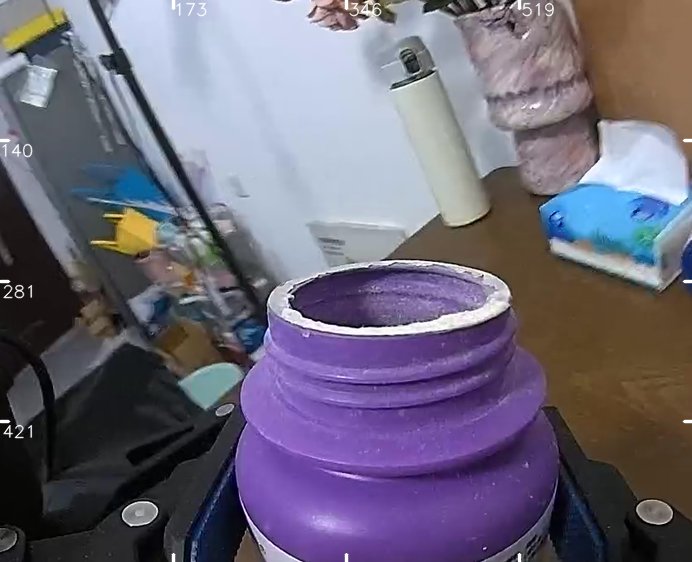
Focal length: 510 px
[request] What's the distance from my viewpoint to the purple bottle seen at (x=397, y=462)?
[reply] 0.07 meters
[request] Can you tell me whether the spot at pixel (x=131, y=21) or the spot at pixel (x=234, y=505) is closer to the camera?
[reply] The spot at pixel (x=234, y=505)
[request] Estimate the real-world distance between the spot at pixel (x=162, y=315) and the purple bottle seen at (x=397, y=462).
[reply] 2.46 meters
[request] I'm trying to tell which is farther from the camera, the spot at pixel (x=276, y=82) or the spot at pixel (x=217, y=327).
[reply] The spot at pixel (x=217, y=327)
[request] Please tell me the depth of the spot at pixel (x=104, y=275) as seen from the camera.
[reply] 2.51 meters
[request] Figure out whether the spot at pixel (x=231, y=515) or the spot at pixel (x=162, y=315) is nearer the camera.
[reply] The spot at pixel (x=231, y=515)
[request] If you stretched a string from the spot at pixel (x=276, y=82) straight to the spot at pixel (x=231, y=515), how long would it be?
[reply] 1.14 meters
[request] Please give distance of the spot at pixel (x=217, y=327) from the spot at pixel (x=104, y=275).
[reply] 1.00 meters
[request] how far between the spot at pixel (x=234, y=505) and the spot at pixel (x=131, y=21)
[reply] 1.91 meters
